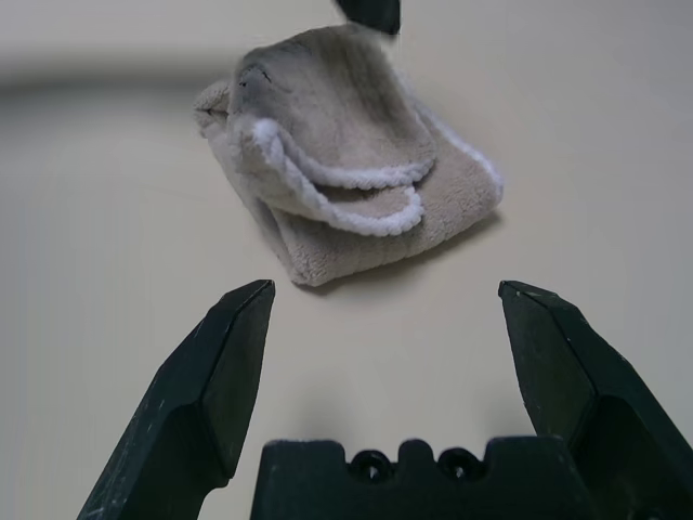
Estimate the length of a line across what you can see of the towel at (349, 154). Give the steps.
True size ≈ 14.1 cm
Edge pixels: (278, 43), (412, 254)
Apparent size = √((412 - 278)² + (254 - 43)²) = 250 px
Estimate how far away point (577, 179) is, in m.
0.301
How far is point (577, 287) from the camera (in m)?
0.233
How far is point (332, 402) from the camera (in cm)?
17.5
